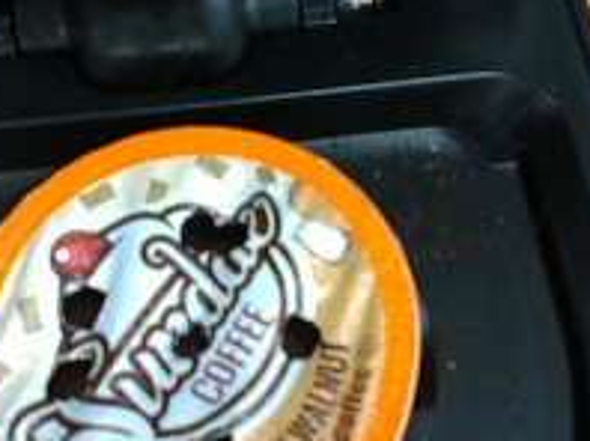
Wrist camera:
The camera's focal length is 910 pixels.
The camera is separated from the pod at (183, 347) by 9.9 centimetres.
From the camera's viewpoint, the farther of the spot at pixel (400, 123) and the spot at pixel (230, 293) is the spot at pixel (400, 123).
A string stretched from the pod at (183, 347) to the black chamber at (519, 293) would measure 4.5 centimetres.
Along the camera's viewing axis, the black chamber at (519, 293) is 11.6 centimetres out.
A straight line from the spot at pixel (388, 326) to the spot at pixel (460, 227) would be 2.8 centimetres long.
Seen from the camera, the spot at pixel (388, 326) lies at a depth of 9.8 centimetres.
